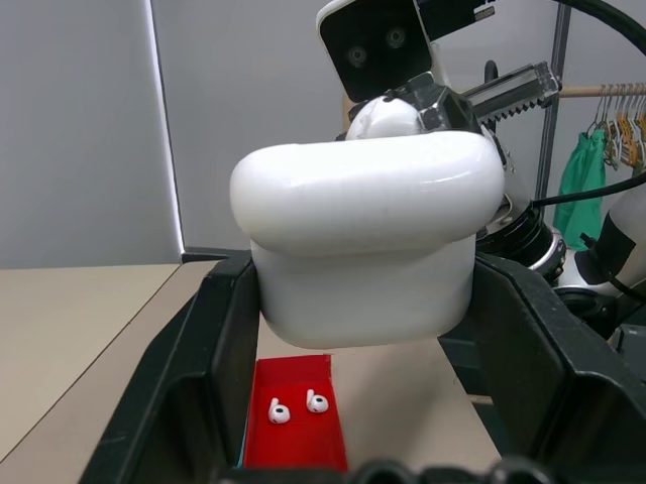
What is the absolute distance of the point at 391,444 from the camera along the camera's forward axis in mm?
294

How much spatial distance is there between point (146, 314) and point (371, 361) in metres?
0.303

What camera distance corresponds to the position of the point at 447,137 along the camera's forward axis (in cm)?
7.6

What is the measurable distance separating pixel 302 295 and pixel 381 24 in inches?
4.97

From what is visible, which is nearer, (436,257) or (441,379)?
(436,257)

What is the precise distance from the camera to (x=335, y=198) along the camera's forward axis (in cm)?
7.1

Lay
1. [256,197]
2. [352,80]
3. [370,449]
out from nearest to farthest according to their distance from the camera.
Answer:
[256,197], [352,80], [370,449]

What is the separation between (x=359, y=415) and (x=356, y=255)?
27.9 cm

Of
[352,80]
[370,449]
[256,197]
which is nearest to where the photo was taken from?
[256,197]

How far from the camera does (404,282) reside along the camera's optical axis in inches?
3.44

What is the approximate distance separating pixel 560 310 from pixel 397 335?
0.118ft

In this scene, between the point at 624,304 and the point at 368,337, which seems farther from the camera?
the point at 624,304

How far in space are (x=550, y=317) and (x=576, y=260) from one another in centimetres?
30.4

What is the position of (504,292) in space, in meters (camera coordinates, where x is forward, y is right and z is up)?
(0.079, 0.036, -0.010)

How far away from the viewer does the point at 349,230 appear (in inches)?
2.88

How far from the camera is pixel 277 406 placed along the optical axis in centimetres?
32.3

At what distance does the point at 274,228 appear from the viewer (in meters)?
0.074

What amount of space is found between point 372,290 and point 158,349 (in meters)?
0.045

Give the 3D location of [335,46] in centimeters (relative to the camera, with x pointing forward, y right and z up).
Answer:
(16.7, 0.5, 8.3)

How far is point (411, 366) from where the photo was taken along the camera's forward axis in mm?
380

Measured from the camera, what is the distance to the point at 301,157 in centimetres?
7.5

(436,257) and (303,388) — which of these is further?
(303,388)

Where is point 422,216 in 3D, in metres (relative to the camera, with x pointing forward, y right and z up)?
(0.072, 0.018, 0.005)
